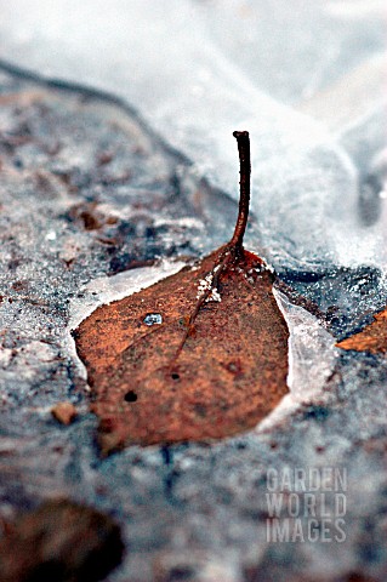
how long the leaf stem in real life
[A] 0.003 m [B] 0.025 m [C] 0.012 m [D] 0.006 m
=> B
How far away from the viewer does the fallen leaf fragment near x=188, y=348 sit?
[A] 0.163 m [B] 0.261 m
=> A
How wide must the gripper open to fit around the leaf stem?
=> 0.002 m
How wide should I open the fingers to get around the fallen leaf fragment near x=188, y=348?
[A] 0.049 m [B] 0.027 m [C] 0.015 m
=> A
